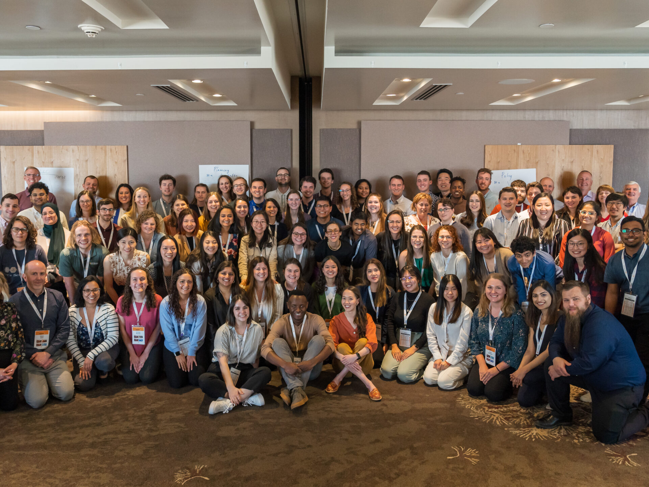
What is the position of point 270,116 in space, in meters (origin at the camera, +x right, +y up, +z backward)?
(-0.88, 2.05, -7.72)

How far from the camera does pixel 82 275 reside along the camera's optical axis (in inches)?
180

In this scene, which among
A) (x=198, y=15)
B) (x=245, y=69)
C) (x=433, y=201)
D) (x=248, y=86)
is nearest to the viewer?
(x=198, y=15)

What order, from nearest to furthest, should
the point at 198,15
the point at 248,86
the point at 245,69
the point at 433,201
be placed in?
the point at 198,15 < the point at 245,69 < the point at 248,86 < the point at 433,201

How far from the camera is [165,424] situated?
3513 mm

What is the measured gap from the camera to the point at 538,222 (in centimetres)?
514

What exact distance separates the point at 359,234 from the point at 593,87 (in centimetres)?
344

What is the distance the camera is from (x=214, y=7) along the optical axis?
3.41 meters

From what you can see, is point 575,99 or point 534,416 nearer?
point 534,416

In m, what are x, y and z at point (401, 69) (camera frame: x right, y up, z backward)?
(0.74, 1.68, -4.69)

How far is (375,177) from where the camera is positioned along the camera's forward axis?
7.75 meters

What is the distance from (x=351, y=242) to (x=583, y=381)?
2.47 meters

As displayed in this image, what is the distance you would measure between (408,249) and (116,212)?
4.13 meters

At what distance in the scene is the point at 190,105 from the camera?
23.1 ft

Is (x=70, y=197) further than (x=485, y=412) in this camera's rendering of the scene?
Yes

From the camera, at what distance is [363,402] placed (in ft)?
12.9

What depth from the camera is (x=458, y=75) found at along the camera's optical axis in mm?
5053

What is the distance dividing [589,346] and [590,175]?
16.4 ft

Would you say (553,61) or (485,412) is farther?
(553,61)

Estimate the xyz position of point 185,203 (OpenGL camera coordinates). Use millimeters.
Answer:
(-1711, 490, -5875)

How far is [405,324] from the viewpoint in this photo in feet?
15.0

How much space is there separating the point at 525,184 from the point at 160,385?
556 cm

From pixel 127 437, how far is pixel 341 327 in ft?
6.50
